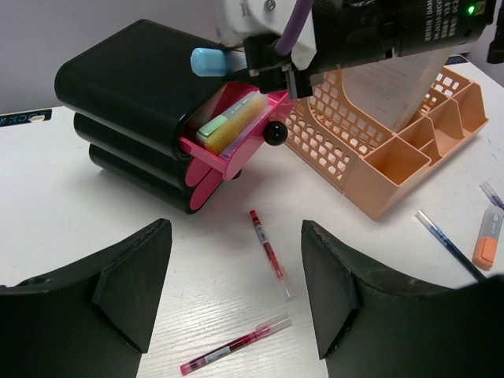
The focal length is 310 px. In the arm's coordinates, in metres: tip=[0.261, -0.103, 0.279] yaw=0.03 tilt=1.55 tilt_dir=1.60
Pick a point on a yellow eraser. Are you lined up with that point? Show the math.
Yellow eraser: pixel (216, 143)
Where the gripper would land if lowered vertically: (228, 348)
Offset right in the picture ≈ -0.023 m
Offset up in the picture ≈ 0.186 m
Picture right, in the arm's axes = (cos(yaw), sin(yaw)) = (cos(0.03), sin(0.03)) = (1.000, 0.030)
Picture up, in the arm's axes = (-sin(yaw), cos(yaw)) = (-0.030, 1.000)
Move = offset right * picture right + offset up * picture up = -0.023 * (1.000, 0.030) + 0.186 * (-0.030, 1.000) = (-0.029, 0.185) m
New position = tip + move = (0.261, -0.103) + (-0.029, 0.185) = (0.232, 0.082) m
Length of the move = sqrt((-0.029)^2 + 0.185^2) = 0.187 m
Lined up (within 0.02 m)? 0.187 >= 0.02, so no
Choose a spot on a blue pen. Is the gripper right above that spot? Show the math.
Blue pen: pixel (435, 230)
Where the gripper would land if lowered vertically: (228, 348)
Offset right in the picture ≈ 0.308 m
Offset up in the picture ≈ 0.167 m
Picture right, in the arm's axes = (cos(yaw), sin(yaw)) = (cos(0.03), sin(0.03)) = (1.000, 0.030)
Picture up, in the arm's axes = (-sin(yaw), cos(yaw)) = (-0.030, 1.000)
Move = offset right * picture right + offset up * picture up = 0.308 * (1.000, 0.030) + 0.167 * (-0.030, 1.000) = (0.303, 0.176) m
New position = tip + move = (0.261, -0.103) + (0.303, 0.176) = (0.564, 0.073) m
Length of the move = sqrt(0.303^2 + 0.176^2) = 0.350 m
Lined up (within 0.02 m)? 0.350 >= 0.02, so no
